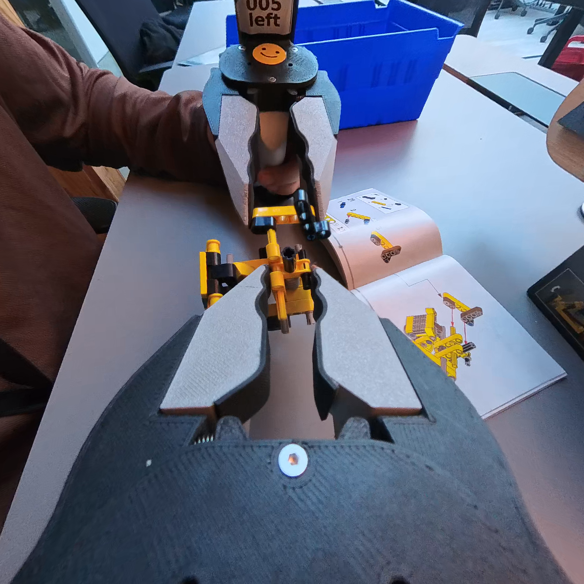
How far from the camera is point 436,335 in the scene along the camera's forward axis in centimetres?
18.5

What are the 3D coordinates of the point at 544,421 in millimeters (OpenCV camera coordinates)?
(158, 81, 153)

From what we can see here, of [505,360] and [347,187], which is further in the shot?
[347,187]

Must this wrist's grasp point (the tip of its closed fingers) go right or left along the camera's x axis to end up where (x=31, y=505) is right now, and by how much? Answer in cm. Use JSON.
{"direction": "left", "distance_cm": 15.1}

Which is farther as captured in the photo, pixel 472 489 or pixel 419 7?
pixel 419 7

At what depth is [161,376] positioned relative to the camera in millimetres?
71

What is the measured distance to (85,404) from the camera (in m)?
0.17

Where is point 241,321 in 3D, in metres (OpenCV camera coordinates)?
(-0.019, 0.011, 0.092)

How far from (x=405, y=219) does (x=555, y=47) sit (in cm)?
252.1

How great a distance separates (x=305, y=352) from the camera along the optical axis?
18.6 centimetres

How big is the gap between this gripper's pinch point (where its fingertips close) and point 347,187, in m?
0.20

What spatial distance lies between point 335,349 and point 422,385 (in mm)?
27

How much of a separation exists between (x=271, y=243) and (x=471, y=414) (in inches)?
4.37

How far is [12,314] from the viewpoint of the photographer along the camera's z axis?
19.0cm

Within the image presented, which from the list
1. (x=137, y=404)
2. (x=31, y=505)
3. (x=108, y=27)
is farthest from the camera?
(x=108, y=27)

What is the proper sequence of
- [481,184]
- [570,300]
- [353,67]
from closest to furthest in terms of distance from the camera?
[570,300] → [481,184] → [353,67]

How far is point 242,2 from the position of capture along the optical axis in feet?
0.55

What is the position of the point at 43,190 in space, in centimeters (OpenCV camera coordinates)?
(-23.2, -9.5, 22.8)

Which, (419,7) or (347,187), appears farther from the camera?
(419,7)

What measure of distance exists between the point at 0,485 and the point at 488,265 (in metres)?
0.41

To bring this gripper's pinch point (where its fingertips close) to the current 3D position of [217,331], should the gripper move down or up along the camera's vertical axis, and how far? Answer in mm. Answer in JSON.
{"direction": "down", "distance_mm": 28}

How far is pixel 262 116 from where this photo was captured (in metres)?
0.20

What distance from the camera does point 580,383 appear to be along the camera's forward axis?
165mm

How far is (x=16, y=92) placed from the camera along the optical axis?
0.23 meters

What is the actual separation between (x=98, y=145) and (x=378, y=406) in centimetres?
40.0

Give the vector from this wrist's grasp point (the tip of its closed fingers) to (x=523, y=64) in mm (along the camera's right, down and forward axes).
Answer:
(465, -441, 338)

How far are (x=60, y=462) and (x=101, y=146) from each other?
0.33m
